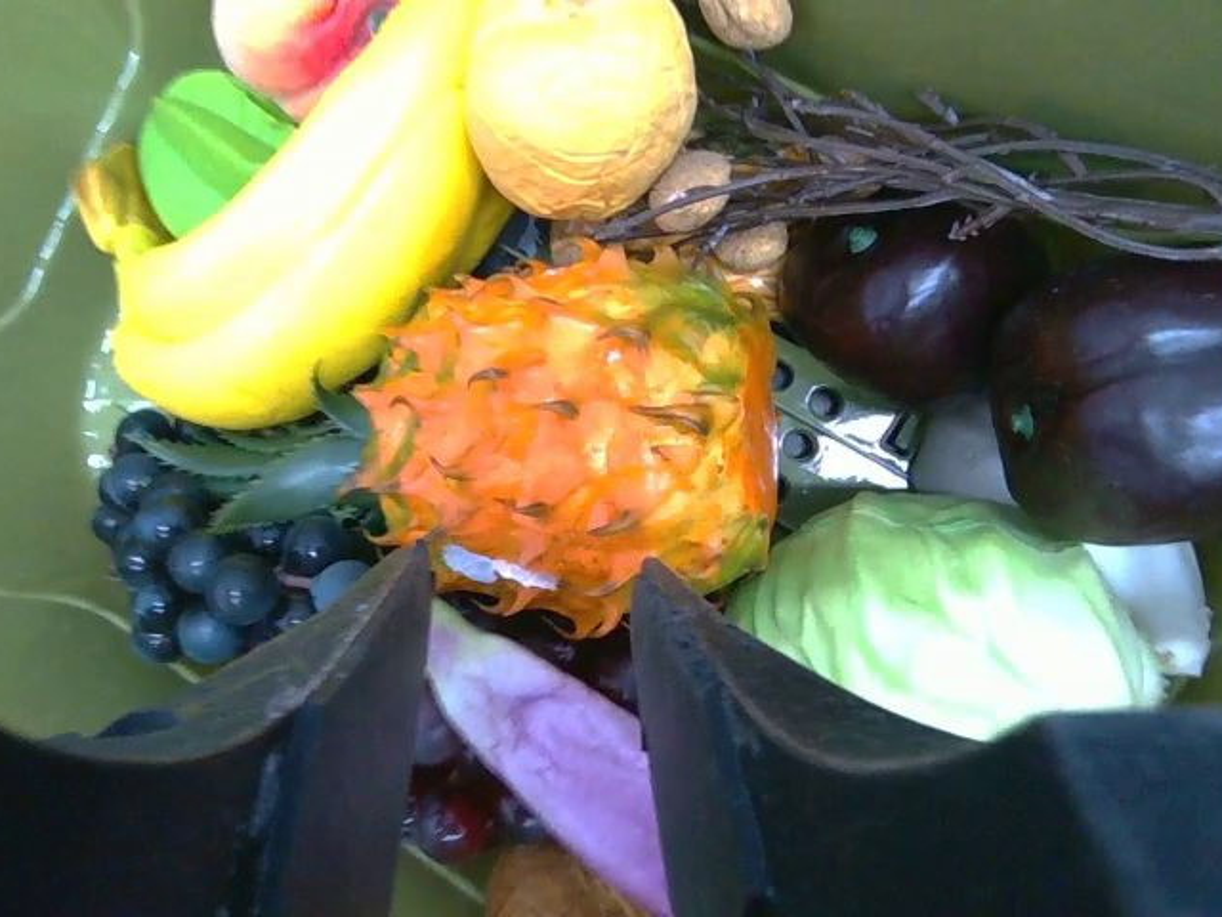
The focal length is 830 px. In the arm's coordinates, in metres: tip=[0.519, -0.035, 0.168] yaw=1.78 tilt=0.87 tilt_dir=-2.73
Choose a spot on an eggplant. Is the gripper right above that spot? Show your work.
Eggplant: pixel (1175, 363)
Where the gripper would land: (567, 548)
Offset right in the picture ≈ 0.117 m
Offset up in the picture ≈ 0.037 m
Picture right, in the arm's axes = (cos(yaw), sin(yaw)) = (cos(1.78), sin(1.78)) = (-0.208, 0.978)
Picture up, in the arm's axes = (-sin(yaw), cos(yaw)) = (-0.978, -0.208)
Move = offset right * picture right + offset up * picture up = 0.117 * (-0.208, 0.978) + 0.037 * (-0.978, -0.208) = (-0.061, 0.107) m
New position = tip + move = (0.519, -0.035) + (-0.061, 0.107) = (0.458, 0.072) m
Distance to move = sqrt((-0.061)^2 + 0.107^2) = 0.123 m
Lined up (within 0.02 m)? 0.123 >= 0.02, so no
